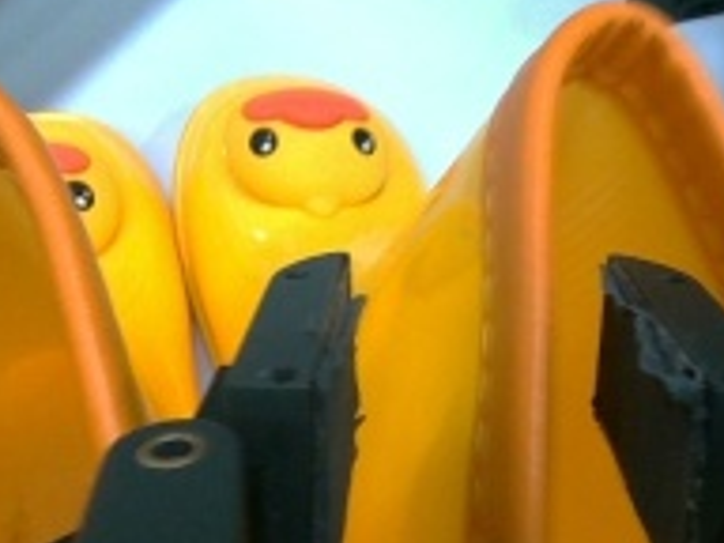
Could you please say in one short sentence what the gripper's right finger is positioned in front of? It is in front of the yellow inside of an open item with an orange rim.
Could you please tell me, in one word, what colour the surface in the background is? White
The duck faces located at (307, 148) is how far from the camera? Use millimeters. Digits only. 238
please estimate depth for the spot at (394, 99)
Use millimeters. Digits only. 309
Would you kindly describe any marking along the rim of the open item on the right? A line of stitch-like marks runs along its orange rim.
